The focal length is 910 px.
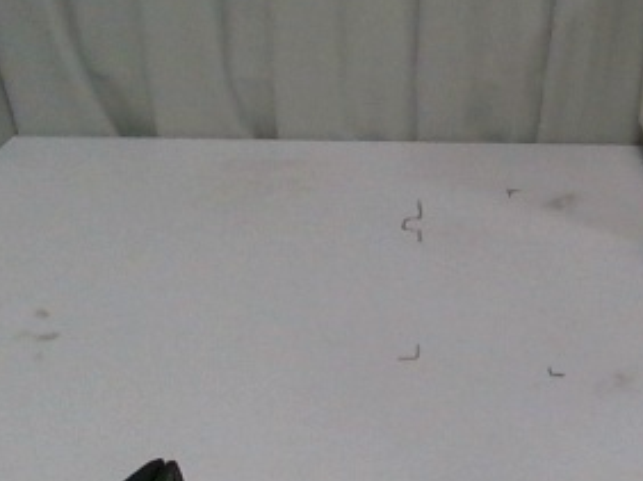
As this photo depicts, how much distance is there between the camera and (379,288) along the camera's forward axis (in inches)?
24.71

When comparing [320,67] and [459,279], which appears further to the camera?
[320,67]

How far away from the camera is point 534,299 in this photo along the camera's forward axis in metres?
0.599

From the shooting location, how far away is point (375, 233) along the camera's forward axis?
2.321 feet

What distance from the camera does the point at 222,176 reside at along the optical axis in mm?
813

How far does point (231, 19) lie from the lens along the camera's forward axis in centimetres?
81.6

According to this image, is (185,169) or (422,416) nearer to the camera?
(422,416)

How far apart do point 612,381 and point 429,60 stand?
0.382 m

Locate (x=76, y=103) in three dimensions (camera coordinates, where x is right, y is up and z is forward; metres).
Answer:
(-0.217, 0.122, 0.865)

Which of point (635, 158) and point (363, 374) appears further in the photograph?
point (635, 158)

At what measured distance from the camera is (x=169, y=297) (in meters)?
0.630

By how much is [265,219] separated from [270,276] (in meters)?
0.096

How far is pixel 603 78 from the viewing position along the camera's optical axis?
0.778m

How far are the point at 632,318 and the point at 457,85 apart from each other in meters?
0.313

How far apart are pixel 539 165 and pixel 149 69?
0.356 metres

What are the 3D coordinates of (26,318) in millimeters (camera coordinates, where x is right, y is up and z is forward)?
(-187, -51, 616)

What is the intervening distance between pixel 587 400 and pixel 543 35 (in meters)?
0.383

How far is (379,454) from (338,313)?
0.456 feet

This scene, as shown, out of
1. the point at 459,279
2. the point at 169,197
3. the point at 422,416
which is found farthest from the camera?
the point at 169,197

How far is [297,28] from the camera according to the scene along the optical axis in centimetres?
80.7

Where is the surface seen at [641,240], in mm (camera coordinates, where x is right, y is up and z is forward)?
(246, 0, 676)

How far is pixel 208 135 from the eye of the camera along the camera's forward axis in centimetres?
86.7

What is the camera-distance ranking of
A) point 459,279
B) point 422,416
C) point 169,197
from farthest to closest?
point 169,197 > point 459,279 > point 422,416
